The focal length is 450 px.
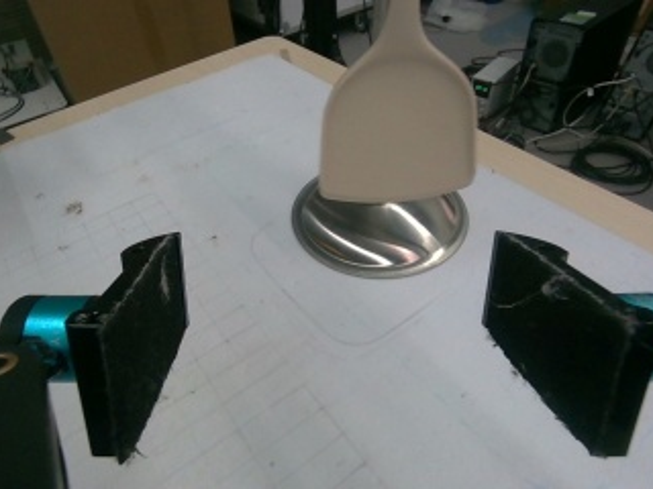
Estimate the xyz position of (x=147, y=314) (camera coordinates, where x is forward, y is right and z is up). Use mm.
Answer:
(79, -33, -13)

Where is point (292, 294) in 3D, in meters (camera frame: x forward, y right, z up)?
(0.329, -0.025, -0.037)

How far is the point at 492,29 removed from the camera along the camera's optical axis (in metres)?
2.26

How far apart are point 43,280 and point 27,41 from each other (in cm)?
228.0

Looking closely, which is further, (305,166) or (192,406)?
(305,166)

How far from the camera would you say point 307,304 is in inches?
12.64

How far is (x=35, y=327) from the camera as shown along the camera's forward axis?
69mm

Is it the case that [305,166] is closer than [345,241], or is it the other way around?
[345,241]

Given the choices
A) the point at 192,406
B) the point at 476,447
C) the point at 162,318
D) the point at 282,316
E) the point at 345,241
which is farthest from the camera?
the point at 345,241

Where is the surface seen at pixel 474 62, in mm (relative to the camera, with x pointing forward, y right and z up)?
(2003, 646, 804)

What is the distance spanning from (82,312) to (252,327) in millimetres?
247

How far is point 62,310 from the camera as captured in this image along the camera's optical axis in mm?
71

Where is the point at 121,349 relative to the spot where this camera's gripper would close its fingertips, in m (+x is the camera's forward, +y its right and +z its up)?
(-0.043, -0.033, -0.011)

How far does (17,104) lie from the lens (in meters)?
1.83

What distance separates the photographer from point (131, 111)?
0.55 m

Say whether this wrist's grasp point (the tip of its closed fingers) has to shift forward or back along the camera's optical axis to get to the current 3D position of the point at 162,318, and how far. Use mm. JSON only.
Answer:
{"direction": "back", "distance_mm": 26}

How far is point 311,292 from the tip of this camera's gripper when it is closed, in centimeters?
21.9

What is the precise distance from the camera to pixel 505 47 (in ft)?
6.90

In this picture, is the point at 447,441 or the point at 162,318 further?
the point at 447,441

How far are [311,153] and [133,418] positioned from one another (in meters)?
0.40

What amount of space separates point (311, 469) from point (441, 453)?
0.236 ft

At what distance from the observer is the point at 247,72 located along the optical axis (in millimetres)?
606

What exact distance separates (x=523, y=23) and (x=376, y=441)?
2.55m

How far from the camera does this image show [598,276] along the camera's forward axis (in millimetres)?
330

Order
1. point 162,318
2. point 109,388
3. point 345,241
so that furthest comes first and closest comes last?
point 345,241 > point 162,318 > point 109,388

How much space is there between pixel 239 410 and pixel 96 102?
21.09 inches

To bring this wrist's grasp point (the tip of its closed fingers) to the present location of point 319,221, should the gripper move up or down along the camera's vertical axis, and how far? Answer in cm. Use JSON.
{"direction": "up", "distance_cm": 2.6}
